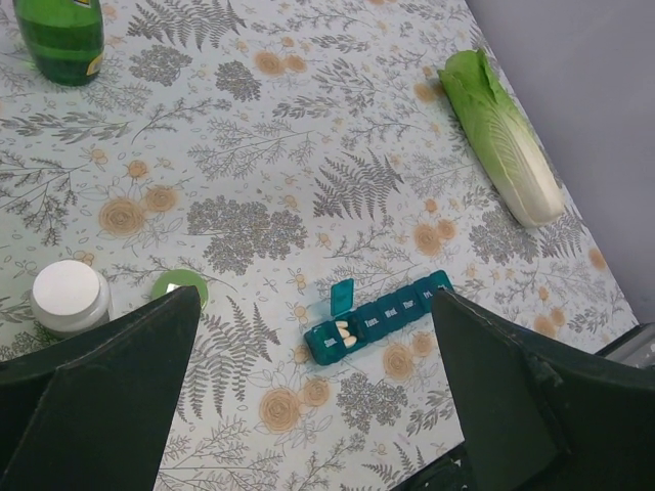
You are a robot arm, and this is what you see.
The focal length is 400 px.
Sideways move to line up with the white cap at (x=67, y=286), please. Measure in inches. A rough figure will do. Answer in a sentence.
To line the gripper up with the white cap at (x=67, y=286), it needs to move 7 inches to the left.
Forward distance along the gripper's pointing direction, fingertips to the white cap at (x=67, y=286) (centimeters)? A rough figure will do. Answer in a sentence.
Moving straight along its axis, the tool tip reaches the level of the white cap at (x=67, y=286) after 7 centimeters.
